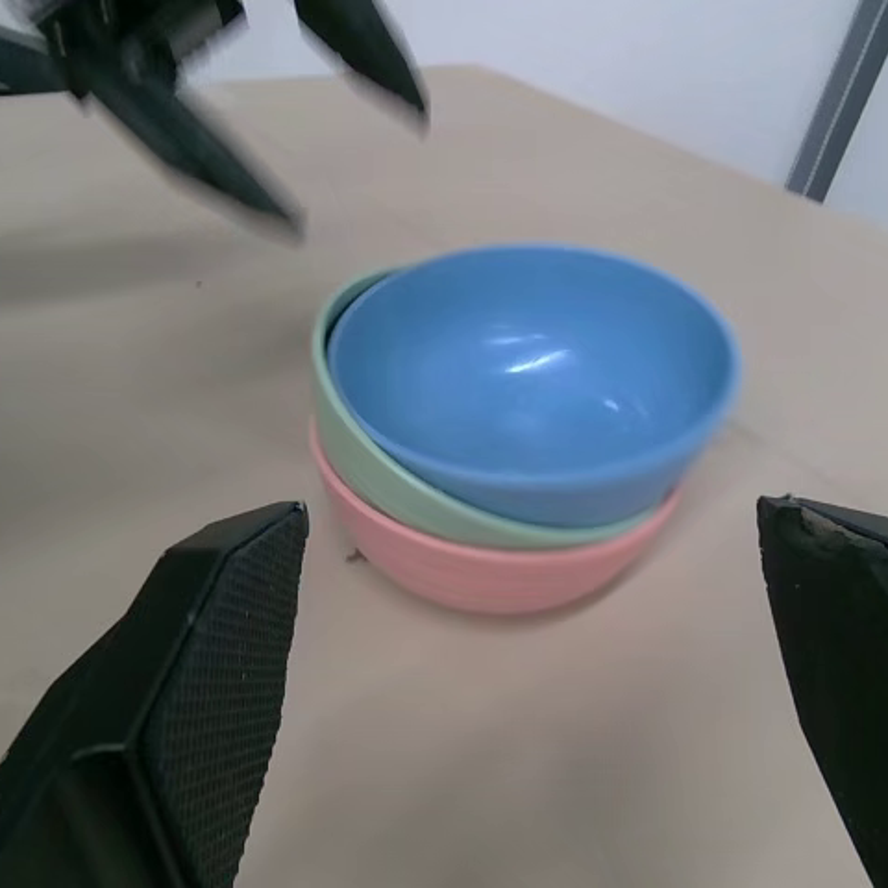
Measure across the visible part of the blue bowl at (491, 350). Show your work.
Real span ≈ 13.3 cm
Opposite edges: (370, 290), (696, 453)
Apparent span = √((696 - 370)² + (453 - 290)²) = 364 px
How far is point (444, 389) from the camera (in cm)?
29.9
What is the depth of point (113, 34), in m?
0.21
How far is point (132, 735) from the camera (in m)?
0.06
